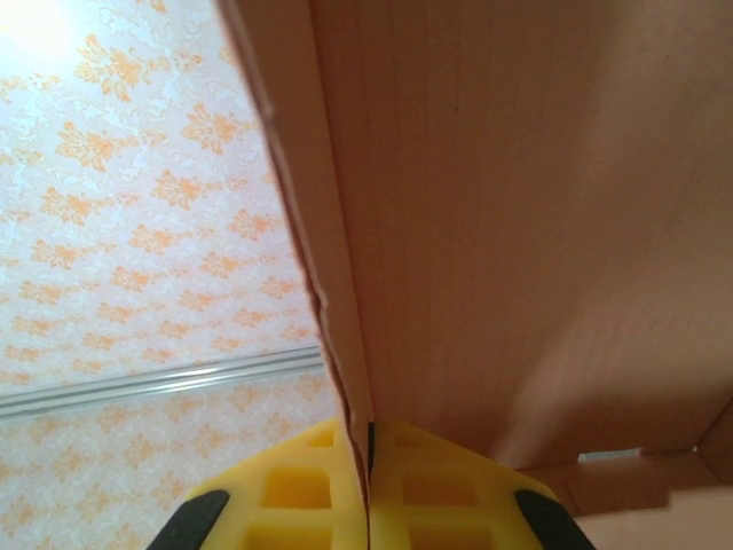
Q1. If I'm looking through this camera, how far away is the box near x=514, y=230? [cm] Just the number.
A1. 8.0

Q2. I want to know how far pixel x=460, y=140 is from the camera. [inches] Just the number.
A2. 2.7

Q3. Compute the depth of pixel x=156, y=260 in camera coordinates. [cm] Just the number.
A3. 58.6

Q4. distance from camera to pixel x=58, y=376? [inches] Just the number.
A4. 30.9

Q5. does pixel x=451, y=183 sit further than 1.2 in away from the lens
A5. yes

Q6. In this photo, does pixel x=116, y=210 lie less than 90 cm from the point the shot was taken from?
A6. yes

